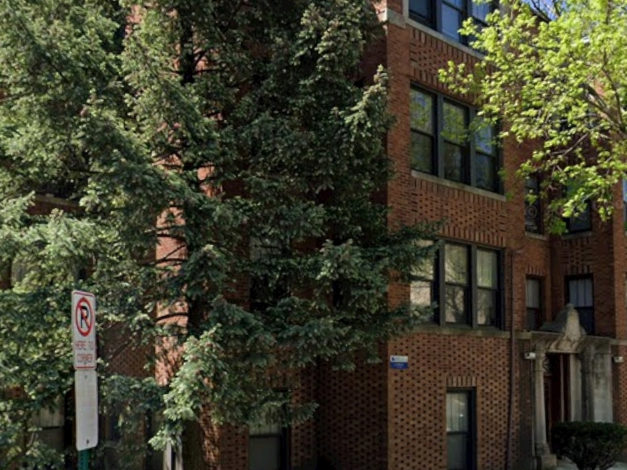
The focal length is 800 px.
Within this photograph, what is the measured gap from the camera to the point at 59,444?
16954mm

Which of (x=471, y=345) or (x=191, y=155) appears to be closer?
(x=191, y=155)

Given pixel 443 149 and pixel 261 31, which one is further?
pixel 443 149

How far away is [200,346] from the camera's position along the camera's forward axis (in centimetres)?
936

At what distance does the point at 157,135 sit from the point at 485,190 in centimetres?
791

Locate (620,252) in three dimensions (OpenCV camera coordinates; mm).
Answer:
(7794, 434, 19902)

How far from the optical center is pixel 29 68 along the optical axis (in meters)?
9.87

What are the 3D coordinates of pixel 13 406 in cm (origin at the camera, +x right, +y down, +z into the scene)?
(-352, 202, 973)

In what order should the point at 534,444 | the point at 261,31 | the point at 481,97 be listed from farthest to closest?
the point at 534,444
the point at 481,97
the point at 261,31

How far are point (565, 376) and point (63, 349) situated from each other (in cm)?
1285

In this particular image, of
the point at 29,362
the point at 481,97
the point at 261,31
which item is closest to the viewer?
the point at 29,362

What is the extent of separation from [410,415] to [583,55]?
6.54m

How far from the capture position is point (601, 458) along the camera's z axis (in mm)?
15046

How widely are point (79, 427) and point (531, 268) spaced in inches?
592

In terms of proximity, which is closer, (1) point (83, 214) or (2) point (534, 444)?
(1) point (83, 214)

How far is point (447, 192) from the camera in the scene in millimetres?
15100

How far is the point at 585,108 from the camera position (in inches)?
483

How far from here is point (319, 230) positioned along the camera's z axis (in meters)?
10.6

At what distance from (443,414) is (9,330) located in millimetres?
7816

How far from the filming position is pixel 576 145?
43.3ft

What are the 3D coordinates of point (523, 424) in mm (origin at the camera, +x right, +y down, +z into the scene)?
(4315, 3885, 16249)

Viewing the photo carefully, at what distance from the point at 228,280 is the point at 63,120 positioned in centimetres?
283

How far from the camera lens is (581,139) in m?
13.0
